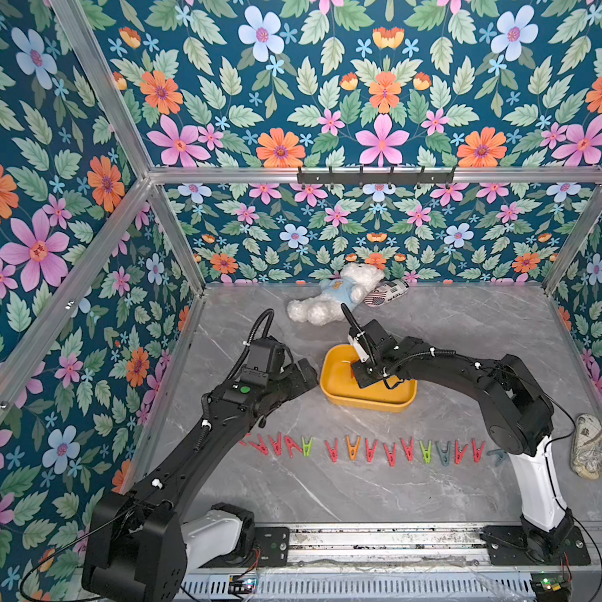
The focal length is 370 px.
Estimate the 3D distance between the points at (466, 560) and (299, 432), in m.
0.45
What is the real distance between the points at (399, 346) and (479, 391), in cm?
22.7
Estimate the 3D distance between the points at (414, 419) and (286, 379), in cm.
37.7
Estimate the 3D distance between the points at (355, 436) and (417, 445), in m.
0.15
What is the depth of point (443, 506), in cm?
80.8
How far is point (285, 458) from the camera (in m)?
0.87
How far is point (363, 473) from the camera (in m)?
0.85
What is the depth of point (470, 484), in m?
0.83
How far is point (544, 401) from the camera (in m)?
0.57
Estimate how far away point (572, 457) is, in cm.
85.3
